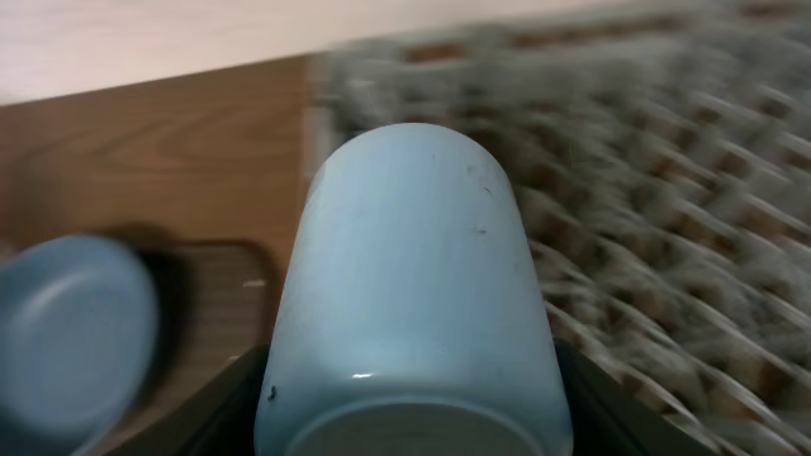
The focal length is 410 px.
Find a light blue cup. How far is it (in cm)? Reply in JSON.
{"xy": [412, 371], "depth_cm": 6.6}
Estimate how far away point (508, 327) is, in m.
0.076
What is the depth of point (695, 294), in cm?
32.6
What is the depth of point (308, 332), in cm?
7.6
